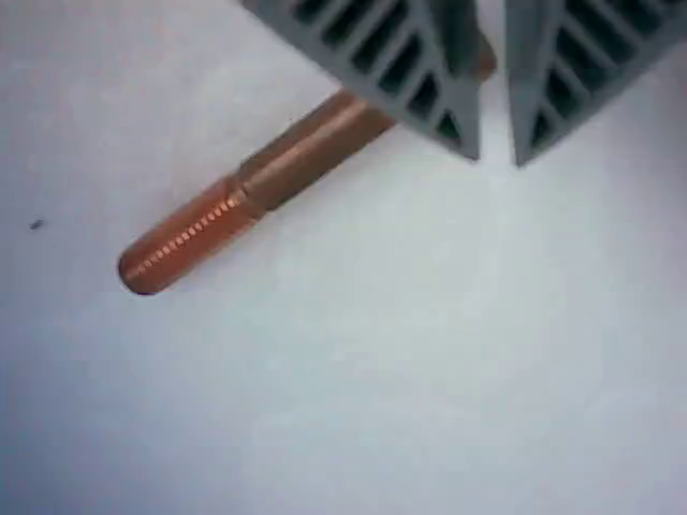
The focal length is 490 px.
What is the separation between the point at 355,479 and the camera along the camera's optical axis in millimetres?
156

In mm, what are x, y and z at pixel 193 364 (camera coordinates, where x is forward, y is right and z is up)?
(170, -48, -39)

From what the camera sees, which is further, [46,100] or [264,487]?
[46,100]

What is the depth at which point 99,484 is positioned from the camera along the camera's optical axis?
15.4 cm

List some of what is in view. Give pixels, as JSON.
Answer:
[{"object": "bolt", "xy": [214, 221]}]

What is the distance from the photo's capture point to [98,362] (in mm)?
169

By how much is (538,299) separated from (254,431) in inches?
4.45

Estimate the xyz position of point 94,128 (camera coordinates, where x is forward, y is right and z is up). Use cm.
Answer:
(21.0, -10.2, 5.3)

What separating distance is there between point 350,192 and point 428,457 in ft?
0.339

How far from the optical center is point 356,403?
0.166m

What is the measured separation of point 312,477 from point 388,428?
1.14 inches

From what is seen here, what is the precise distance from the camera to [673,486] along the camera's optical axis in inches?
6.22

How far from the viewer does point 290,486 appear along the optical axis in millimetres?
155

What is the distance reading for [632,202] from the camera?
0.657 ft

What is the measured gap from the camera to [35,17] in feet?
0.768

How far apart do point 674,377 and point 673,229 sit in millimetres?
61
